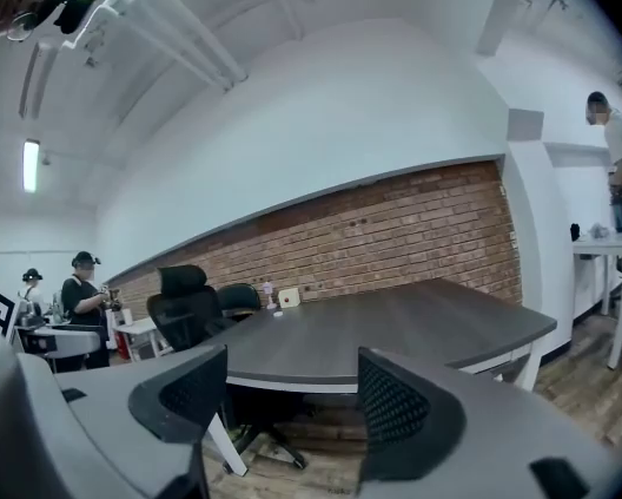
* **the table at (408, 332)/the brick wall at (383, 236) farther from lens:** The brick wall
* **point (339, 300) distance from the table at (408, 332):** 58.1 centimetres
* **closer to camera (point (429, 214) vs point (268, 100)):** Point (429, 214)
